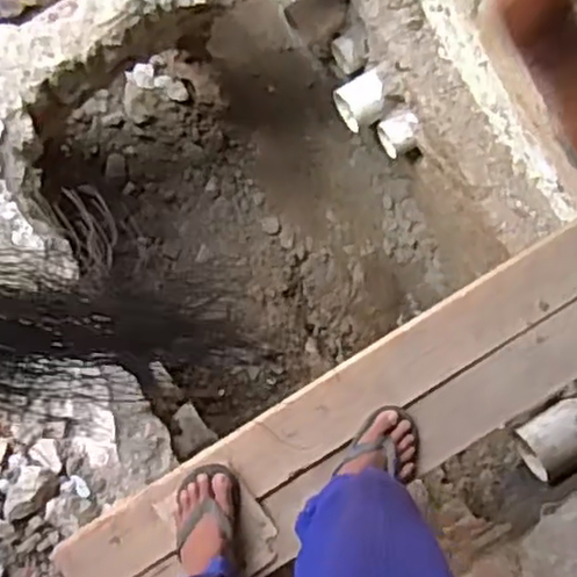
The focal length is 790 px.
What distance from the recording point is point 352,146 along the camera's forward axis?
2.15 meters

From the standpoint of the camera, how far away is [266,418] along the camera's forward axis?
1.34 m

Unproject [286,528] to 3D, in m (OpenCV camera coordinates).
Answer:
(-0.002, 0.406, 1.329)

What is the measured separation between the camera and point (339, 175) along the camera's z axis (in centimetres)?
216.9

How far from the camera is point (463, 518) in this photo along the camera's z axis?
1.95 metres

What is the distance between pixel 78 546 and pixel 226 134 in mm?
1158

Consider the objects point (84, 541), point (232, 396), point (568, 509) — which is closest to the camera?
point (84, 541)

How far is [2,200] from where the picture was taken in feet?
4.87

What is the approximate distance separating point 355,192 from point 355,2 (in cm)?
50.8

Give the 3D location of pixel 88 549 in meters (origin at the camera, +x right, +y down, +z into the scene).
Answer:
(-0.332, 0.438, 1.331)

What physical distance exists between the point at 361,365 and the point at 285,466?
0.21 metres

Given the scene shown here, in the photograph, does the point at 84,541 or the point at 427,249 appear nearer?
the point at 84,541

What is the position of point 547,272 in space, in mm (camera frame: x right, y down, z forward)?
(439, -27, 1318)

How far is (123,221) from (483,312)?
99.2 cm

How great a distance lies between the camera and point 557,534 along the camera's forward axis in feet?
5.09

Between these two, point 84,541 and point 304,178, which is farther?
point 304,178

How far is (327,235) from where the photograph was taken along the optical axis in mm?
2148

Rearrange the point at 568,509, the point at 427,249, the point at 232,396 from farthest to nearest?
the point at 427,249 > the point at 232,396 > the point at 568,509

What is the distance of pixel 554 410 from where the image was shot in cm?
181.0

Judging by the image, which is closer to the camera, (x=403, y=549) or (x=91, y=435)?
(x=403, y=549)

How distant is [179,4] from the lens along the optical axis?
64.20 inches

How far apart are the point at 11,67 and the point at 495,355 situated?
1062mm

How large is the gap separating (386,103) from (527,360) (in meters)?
0.80
